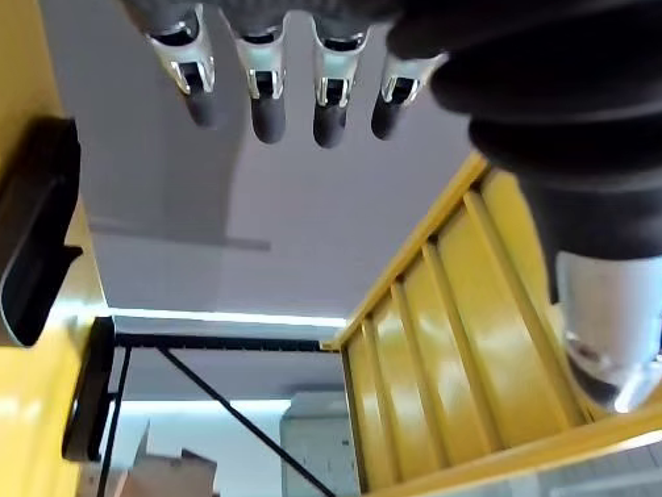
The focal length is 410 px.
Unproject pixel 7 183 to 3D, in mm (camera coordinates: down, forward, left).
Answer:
(-67, 412, 332)

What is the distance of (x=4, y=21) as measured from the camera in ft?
1.209

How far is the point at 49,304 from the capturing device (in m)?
0.470

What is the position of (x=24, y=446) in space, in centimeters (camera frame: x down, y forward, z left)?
(27.0, 53.7, 41.7)

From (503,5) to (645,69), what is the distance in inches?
0.66

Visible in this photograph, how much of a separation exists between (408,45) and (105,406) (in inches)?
36.05

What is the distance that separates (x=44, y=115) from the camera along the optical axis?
1.571ft

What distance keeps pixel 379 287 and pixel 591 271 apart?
390 millimetres

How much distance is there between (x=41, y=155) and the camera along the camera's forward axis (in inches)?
17.15

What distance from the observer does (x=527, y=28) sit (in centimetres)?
5.2

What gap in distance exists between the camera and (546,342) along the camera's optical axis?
0.971 feet

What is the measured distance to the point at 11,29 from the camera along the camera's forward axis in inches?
14.99

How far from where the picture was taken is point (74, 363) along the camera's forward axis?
0.716m

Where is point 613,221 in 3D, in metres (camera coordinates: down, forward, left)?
(-0.005, 0.089, -0.058)

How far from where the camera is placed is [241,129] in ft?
2.948
